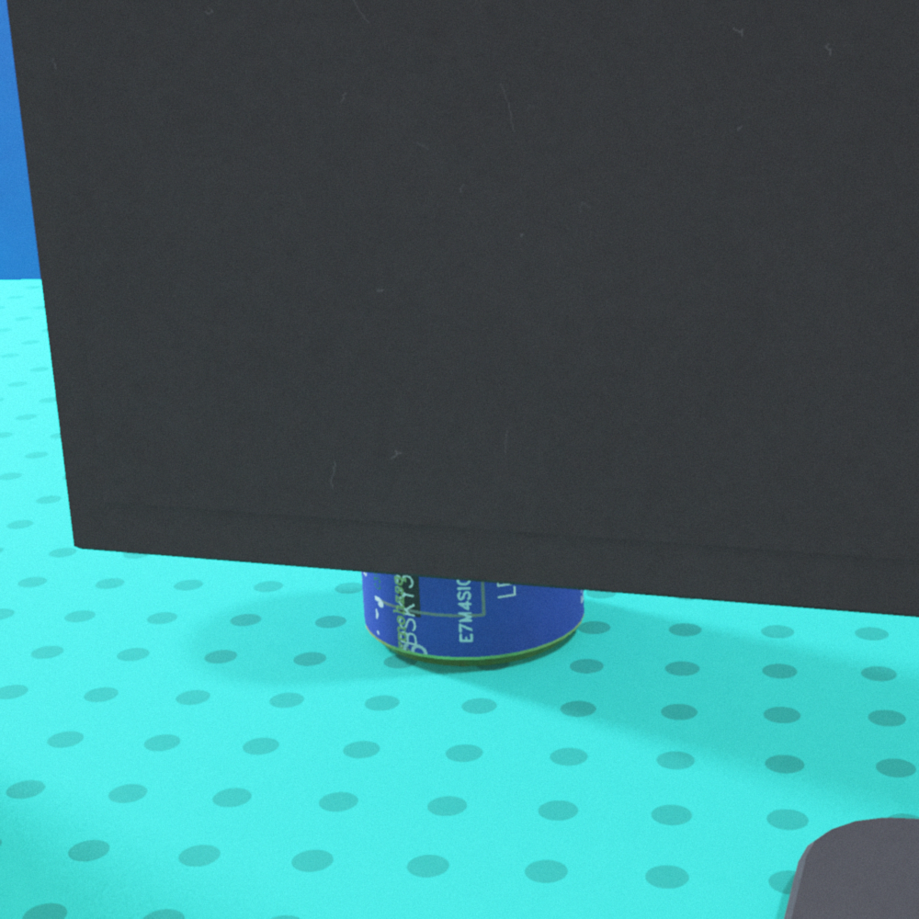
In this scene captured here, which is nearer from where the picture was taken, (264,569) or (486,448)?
(486,448)

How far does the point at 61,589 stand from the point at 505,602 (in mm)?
183

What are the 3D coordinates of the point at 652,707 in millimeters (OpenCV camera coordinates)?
(58, 74, 507)

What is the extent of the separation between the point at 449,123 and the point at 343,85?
0.022m

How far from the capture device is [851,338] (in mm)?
301

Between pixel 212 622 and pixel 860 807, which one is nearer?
pixel 860 807

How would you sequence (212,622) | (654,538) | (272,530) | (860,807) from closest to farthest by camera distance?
(654,538) → (272,530) → (860,807) → (212,622)

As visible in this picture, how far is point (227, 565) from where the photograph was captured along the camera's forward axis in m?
0.634

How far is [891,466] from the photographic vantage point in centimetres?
30.6

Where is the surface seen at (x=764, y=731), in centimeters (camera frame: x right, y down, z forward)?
(8.8, 7.9, 48.9)

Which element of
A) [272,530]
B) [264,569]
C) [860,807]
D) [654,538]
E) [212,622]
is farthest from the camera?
[264,569]

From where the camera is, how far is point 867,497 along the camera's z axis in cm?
30.9

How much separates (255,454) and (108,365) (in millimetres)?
36

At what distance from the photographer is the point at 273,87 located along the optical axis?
320 mm

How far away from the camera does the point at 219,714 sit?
51.6cm

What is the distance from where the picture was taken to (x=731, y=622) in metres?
0.564

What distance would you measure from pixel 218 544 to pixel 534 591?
194 millimetres

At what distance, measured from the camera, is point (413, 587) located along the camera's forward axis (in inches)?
20.99

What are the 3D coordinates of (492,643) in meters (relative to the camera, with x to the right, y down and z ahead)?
(0.010, 0.058, 0.534)

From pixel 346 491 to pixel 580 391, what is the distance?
0.178ft

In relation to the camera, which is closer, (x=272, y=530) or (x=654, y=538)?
(x=654, y=538)

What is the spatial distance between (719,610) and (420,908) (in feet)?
0.651

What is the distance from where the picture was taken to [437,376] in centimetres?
32.8
